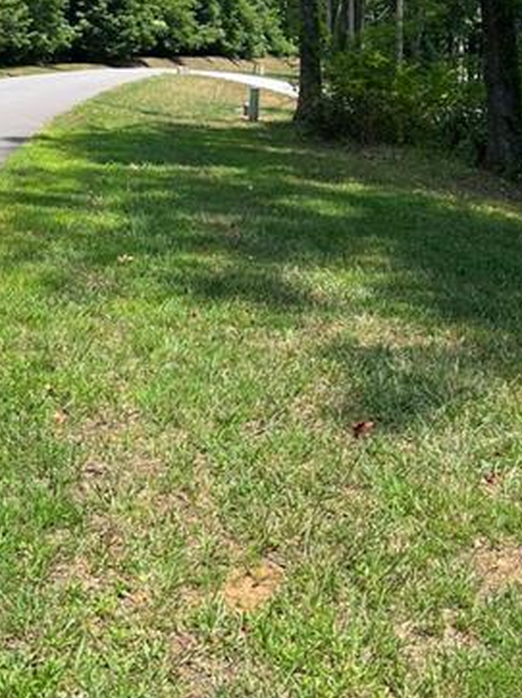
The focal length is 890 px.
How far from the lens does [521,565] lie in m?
2.71

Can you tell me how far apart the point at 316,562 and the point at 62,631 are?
729 millimetres

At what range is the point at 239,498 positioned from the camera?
3.00 meters

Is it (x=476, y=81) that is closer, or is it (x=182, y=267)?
(x=182, y=267)

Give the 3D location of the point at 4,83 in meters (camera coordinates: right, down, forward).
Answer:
(-7.80, -8.05, 26.32)

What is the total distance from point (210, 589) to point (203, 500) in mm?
453

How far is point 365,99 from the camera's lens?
1278 cm

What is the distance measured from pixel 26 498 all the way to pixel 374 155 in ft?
32.0

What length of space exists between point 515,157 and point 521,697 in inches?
362

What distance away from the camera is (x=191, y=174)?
9370 mm

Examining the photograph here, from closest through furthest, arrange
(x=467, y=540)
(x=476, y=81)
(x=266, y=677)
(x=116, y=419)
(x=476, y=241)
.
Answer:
(x=266, y=677) < (x=467, y=540) < (x=116, y=419) < (x=476, y=241) < (x=476, y=81)

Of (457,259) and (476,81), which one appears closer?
(457,259)

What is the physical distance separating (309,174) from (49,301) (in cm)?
554

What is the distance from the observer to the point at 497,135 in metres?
10.7

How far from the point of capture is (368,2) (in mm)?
41313

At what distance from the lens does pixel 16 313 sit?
15.3 feet

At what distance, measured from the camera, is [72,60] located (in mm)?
43657

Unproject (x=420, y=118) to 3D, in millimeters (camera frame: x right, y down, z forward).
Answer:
(2346, -3370, 12690)

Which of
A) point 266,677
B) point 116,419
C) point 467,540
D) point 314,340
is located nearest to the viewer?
point 266,677

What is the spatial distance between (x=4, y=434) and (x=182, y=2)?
1996 inches

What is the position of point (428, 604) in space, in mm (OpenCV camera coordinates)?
(447, 664, 2509)

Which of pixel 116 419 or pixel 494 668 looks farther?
pixel 116 419

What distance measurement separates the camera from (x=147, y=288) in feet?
16.8
